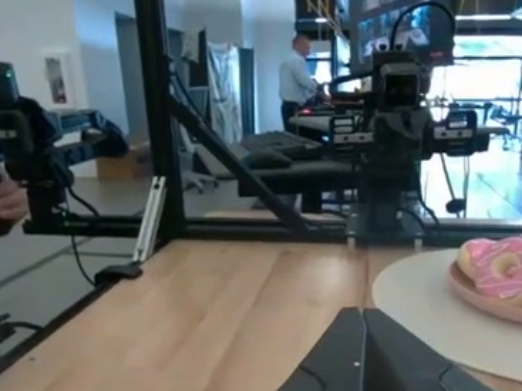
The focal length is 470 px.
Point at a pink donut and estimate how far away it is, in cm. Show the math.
Position in the image: (511, 269)
Edge pixels: (502, 300), (521, 239)
Apparent size = √((521 - 502)² + (300 - 239)²) = 64 px
Actual size ≈ 7.2 cm
Depth = focal length × actual size / apparent size = 470 × 7.2 / 64 = 52.9 cm
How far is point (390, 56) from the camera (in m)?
0.602
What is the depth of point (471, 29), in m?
4.661
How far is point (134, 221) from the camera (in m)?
0.773
